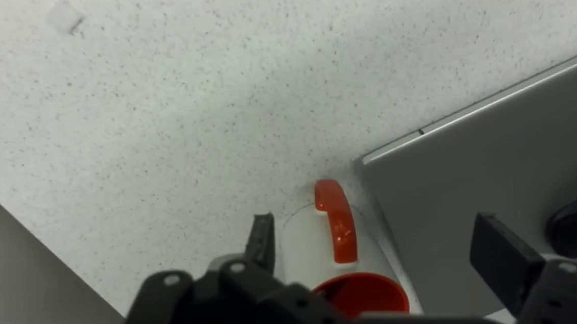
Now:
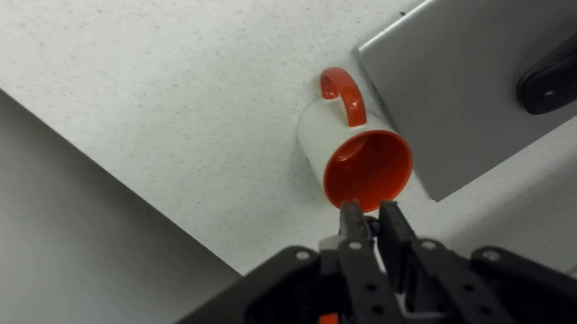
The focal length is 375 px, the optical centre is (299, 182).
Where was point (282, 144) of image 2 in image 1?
hidden
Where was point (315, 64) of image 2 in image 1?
[312, 169]
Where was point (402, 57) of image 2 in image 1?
[414, 178]
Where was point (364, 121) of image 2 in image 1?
[354, 258]
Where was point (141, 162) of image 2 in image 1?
[94, 247]
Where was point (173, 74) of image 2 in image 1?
[145, 159]
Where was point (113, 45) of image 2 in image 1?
[80, 120]
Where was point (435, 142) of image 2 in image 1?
[442, 272]
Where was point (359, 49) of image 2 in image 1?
[364, 162]
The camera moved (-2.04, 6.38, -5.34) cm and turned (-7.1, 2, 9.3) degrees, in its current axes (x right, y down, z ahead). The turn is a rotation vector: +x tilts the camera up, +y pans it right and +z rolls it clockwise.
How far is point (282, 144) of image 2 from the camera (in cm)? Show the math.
Same point in image 1: hidden, so can't triangulate
Depth by eye ≈ 39.8 cm
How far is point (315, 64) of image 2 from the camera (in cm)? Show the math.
Same point in image 1: (312, 169)
Lens distortion: small
With the camera's turn undone = (312, 169) rotated by (7.1, -2, -9.3) degrees = (293, 121)
Parallax in y = 121 − 64 = 57 px
Pixels from centre = 121 − 182 = -61 px
Depth = (focal length × move down − pixels from centre × move ahead) ÷ parallax = (375 × 6.38 − (-61) × (-5.34)) ÷ 57 = (2392.5 − 325.74) ÷ 57 = 2066.76 ÷ 57 = 36.3 cm
